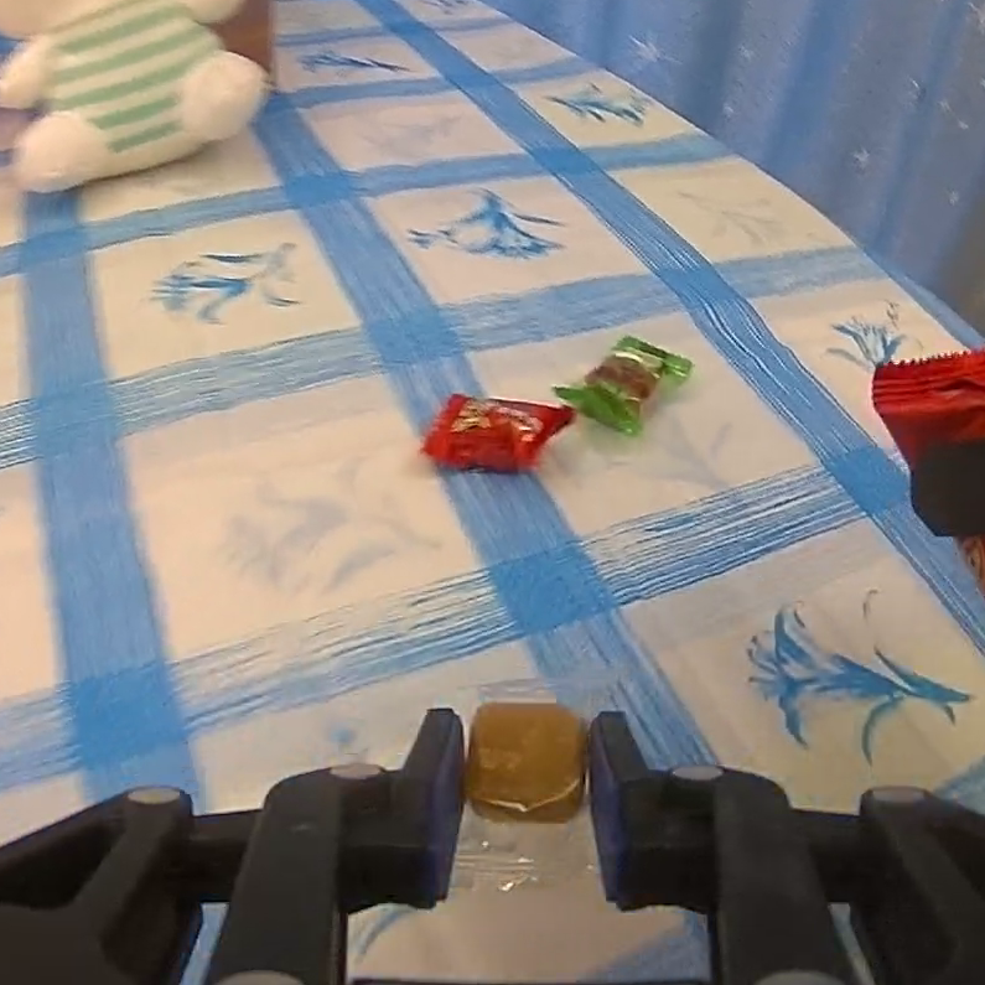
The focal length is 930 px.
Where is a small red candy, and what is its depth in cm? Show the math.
Position in the image: (496, 431)
Endpoints: (427, 430), (553, 439)
Apparent size = sqrt((553 - 427)^2 + (439 - 430)^2) = 126 px
Real size ≈ 3.8 cm
Distance = focal length * real size / apparent size = 930 * 3.8 / 126 = 28.0 cm
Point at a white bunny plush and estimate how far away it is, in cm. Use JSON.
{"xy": [112, 32], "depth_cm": 32.4}
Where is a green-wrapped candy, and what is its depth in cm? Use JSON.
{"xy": [628, 379], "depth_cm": 29.5}
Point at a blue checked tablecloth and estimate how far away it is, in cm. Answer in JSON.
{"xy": [124, 491], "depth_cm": 25.2}
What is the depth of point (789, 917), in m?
0.07
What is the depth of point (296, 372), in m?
0.29
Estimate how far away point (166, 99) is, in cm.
34.9
